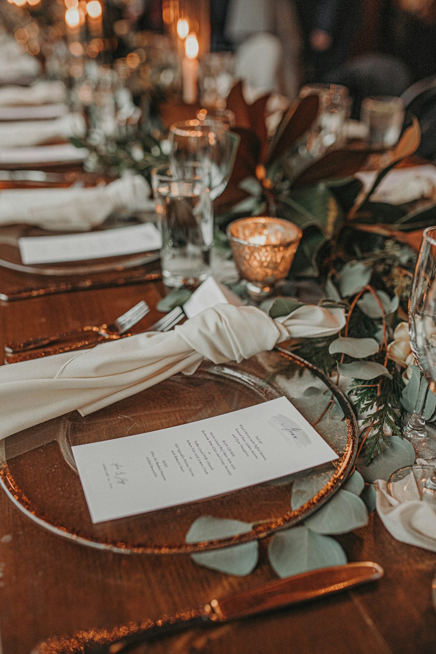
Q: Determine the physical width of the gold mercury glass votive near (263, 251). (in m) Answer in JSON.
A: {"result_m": 0.092}
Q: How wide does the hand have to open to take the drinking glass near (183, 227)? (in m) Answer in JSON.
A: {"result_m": 0.062}
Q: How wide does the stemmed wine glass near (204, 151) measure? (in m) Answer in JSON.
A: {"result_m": 0.092}
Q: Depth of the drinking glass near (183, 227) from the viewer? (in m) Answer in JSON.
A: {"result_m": 1.020}
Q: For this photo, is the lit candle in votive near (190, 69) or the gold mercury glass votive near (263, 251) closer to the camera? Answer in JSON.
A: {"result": "gold mercury glass votive"}
